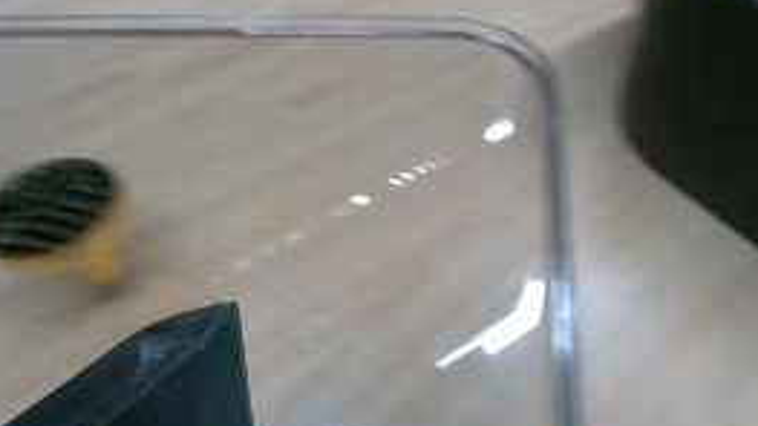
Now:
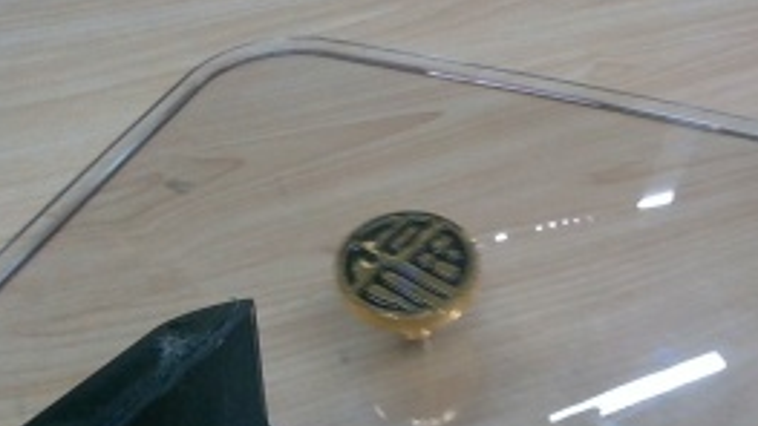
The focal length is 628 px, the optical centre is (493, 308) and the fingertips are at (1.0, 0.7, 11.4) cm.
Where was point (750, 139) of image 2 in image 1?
[446, 36]
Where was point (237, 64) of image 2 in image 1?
out of view
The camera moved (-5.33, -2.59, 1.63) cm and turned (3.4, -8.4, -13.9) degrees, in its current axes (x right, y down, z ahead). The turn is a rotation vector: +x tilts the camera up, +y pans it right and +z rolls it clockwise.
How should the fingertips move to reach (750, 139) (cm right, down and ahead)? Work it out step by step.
In image 1: (446, 36)
Lens distortion: small
Corrected for the turn = (446, 36) rotated by (-3.4, 8.4, 13.9) degrees = (599, 85)
Shift in x = 599 - 750 = -151 px
Pixels from centre = 599 - 493 = 106 px
Depth = (focal length × move right - pixels from centre × move ahead) / shift = (628 × (-5.33) - 106 × 1.63) / (-151) = (-3347.24 - 172.78) / (-151) = -3520.02 / (-151) = 23.3 cm
Right of the camera = (x - centre x) × depth / focal length = (750 - 493) × 23.3 / 628 = 9.5 cm
Down from the camera = (y - centre y) × depth / focal length = (139 - 308) × 23.3 / 628 = -6.3 cm
From the fingertips = (right, down, depth) - fingertips = (9.5, -6.3, 23.3) - (1.0, 0.7, 11.4) = (8.5, -7.0, 11.9) cm
Between the fingers? no
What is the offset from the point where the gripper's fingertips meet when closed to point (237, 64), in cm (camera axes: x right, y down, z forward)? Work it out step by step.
In image 1: out of view, so can't triangulate
Depth ≈ 25.1 cm
Right of the camera ≈ -10.3 cm
Down from the camera ≈ -9.9 cm
From the fingertips = (right, down, depth) - fingertips = (-10.3, -9.9, 25.1) - (1.0, 0.7, 11.4) = (-11.3, -10.6, 13.7) cm
Between the fingers? no
